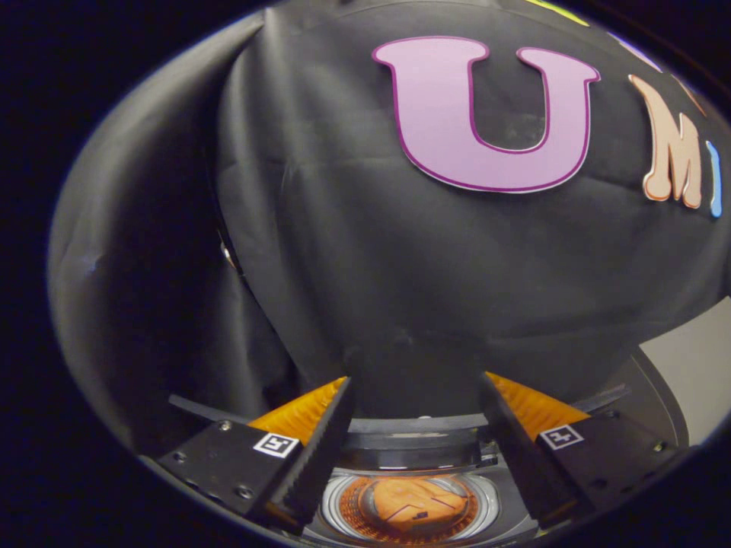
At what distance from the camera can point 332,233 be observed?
0.31 m

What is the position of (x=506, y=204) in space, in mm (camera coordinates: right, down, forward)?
(161, -98, 250)

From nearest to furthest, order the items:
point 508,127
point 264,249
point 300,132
point 508,127
point 300,132
point 264,249

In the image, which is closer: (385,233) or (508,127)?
(508,127)

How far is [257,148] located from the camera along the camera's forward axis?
264 millimetres

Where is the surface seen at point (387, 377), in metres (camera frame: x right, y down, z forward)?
(0.032, 0.203, 0.395)

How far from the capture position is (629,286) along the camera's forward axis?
0.766 feet

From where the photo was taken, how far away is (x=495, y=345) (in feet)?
1.10

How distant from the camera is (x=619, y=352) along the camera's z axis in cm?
27.8

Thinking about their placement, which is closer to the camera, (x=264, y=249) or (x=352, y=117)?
(x=352, y=117)

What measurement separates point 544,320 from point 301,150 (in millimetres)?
438

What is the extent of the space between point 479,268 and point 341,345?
0.833ft

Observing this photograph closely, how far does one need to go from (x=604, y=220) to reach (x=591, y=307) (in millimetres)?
168

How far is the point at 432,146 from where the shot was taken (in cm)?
23.6

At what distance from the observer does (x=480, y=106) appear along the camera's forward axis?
191 mm

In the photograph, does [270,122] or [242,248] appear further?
[242,248]

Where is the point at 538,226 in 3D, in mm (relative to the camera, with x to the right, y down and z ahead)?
(210, -72, 250)

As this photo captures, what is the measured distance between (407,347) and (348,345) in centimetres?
9.7

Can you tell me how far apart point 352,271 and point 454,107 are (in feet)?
0.86

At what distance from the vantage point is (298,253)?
32.2 centimetres

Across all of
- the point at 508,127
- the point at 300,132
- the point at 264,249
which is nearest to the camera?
the point at 508,127

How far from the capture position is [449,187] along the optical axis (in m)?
0.26

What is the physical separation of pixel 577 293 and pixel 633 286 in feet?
0.43
